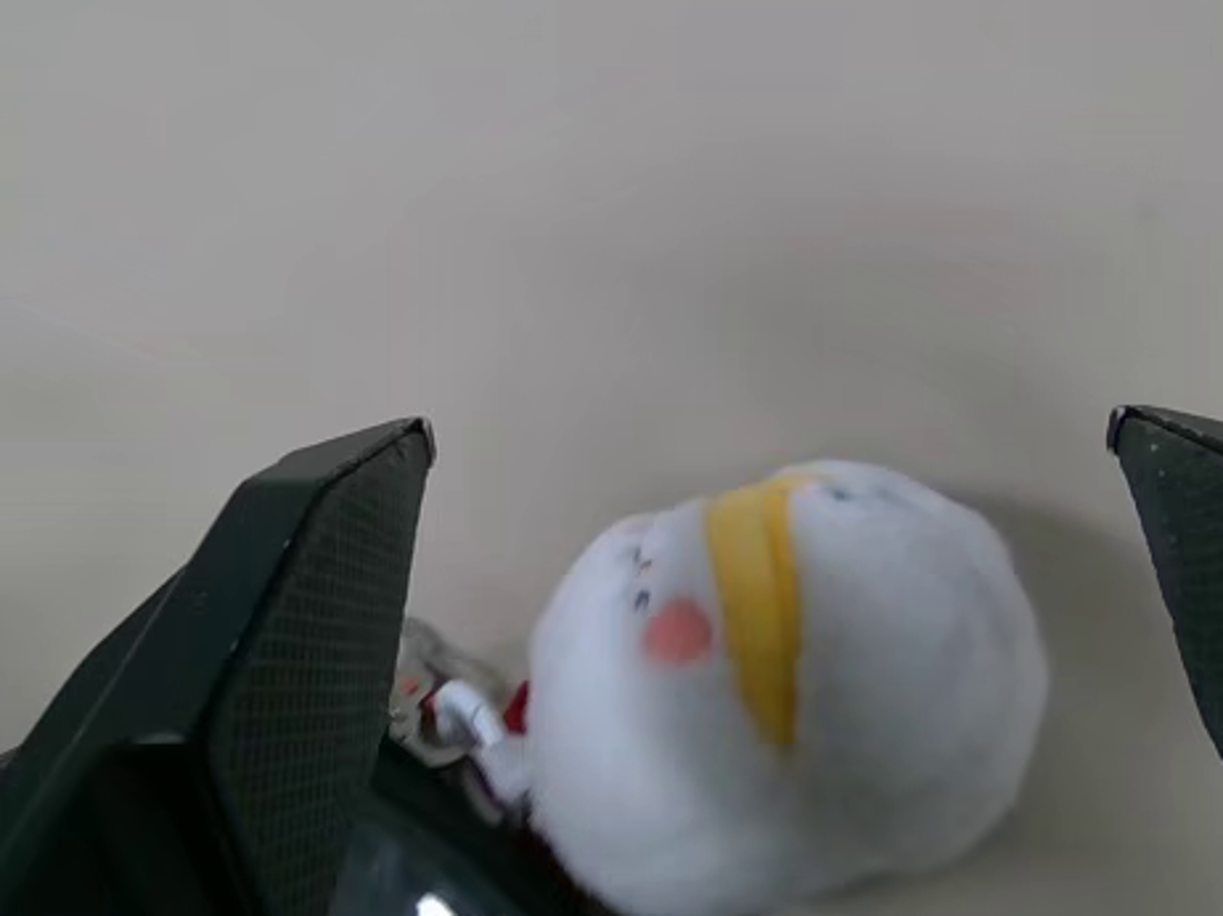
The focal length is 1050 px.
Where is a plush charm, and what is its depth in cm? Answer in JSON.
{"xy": [790, 679], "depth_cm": 12.8}
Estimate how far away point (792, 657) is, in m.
0.129
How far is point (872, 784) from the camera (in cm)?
12.4
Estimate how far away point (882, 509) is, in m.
0.140
